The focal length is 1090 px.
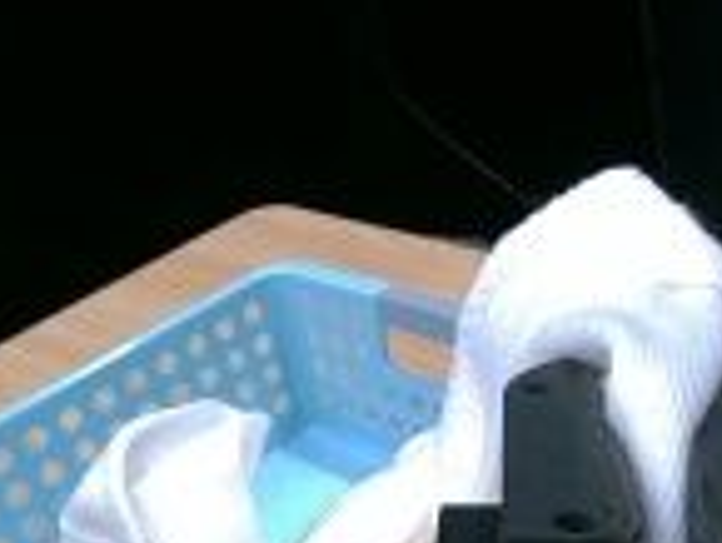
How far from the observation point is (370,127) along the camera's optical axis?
162.8cm

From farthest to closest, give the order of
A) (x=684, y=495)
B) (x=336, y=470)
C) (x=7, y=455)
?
(x=336, y=470)
(x=7, y=455)
(x=684, y=495)

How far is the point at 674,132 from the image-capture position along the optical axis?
1505 mm

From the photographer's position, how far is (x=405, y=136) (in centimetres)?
165.8

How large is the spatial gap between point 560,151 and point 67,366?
1086 millimetres

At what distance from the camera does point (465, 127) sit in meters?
1.634

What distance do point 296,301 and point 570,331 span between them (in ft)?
1.187

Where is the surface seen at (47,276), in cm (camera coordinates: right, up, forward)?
(-34.4, -0.9, 128.4)

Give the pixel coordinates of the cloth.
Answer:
(644, 286)

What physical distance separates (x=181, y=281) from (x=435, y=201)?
3.417ft

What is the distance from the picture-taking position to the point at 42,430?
0.422 m

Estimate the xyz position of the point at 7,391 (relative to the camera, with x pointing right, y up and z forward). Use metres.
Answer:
(-0.184, -0.065, 0.605)

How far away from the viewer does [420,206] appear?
171.1 centimetres

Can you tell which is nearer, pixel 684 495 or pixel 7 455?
pixel 684 495

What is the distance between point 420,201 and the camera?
1.704 meters

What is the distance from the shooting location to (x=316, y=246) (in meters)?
0.689
